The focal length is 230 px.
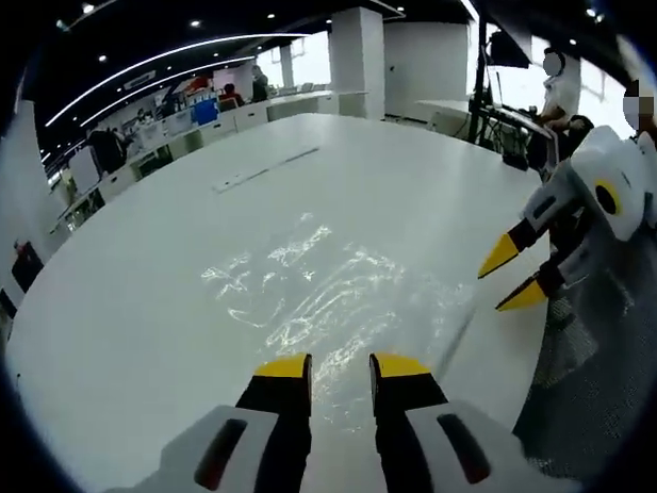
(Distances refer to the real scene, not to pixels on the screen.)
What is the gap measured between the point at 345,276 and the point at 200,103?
8.036 ft

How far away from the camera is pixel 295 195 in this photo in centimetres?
38.0

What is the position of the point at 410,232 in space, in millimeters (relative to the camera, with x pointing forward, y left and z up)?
(285, -109, 19)

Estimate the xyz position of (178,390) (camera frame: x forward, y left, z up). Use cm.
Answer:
(14.4, 14.4, -13.4)

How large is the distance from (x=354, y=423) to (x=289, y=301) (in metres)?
0.131

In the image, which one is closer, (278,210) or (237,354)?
(237,354)

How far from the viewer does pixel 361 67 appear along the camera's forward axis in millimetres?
2906

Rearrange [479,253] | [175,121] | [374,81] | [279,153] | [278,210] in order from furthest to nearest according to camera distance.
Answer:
[374,81] > [175,121] > [279,153] > [278,210] > [479,253]

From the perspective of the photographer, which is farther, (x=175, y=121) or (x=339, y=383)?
(x=175, y=121)

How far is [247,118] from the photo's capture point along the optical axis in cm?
200.0

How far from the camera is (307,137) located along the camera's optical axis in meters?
0.661

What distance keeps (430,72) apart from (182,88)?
229.59 inches

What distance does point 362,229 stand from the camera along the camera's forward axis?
295mm

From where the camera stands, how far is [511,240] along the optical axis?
14.9cm

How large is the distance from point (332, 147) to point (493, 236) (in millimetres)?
452

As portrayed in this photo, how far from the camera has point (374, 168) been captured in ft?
1.448

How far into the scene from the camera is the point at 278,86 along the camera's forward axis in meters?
4.291

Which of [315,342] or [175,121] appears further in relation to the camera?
[175,121]

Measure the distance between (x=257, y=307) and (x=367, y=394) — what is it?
13.5 centimetres

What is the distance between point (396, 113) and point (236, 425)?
4986 millimetres

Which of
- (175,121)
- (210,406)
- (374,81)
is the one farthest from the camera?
(374,81)

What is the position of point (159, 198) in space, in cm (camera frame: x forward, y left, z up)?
(46.6, 45.3, 12.9)

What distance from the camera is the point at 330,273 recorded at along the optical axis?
0.802 ft
